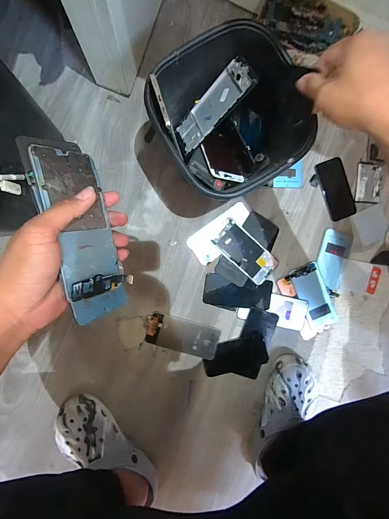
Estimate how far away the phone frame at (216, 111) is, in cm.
41.9
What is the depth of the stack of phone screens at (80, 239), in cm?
26.6
